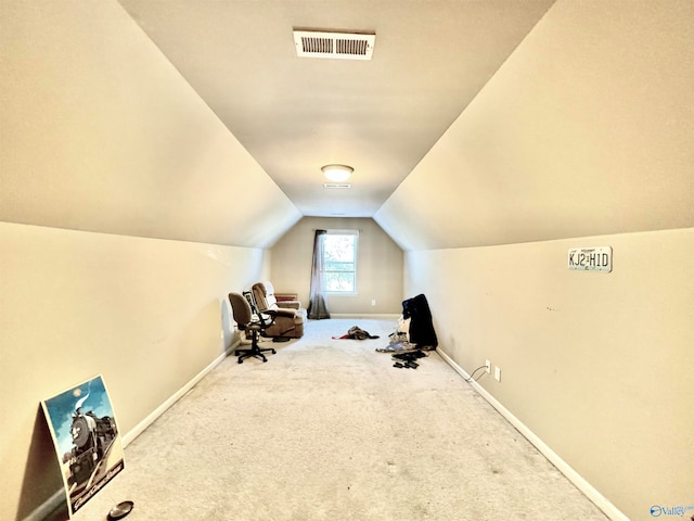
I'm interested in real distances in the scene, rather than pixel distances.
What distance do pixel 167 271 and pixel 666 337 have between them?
3.38 meters

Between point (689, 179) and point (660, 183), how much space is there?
0.32ft

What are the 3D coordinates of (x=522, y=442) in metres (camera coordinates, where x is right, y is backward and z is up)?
(1.30, -2.28, -1.35)

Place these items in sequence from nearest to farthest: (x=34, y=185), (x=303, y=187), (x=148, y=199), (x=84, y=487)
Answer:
(x=34, y=185) → (x=84, y=487) → (x=148, y=199) → (x=303, y=187)

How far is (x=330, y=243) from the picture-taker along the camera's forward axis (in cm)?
735

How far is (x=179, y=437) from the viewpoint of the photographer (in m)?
2.32

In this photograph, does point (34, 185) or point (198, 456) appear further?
point (198, 456)

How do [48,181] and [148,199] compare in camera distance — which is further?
[148,199]

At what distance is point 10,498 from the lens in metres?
1.43

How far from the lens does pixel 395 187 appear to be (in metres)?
4.04

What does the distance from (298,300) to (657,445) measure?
6.31m

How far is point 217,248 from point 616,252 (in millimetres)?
3960

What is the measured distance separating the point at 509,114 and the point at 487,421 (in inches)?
92.1

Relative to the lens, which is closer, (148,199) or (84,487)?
(84,487)

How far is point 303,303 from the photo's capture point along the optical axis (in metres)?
7.21

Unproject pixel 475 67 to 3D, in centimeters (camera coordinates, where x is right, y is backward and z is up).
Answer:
(64, -153, 96)

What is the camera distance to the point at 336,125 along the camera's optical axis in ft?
7.30

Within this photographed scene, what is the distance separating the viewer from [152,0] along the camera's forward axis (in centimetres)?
114

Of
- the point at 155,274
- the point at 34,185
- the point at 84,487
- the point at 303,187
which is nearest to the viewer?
the point at 34,185

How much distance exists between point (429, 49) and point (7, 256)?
218 centimetres

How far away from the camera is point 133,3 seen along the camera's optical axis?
45.2 inches

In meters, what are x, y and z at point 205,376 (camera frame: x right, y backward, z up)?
(-1.63, -3.54, -1.33)

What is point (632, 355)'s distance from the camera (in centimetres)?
154
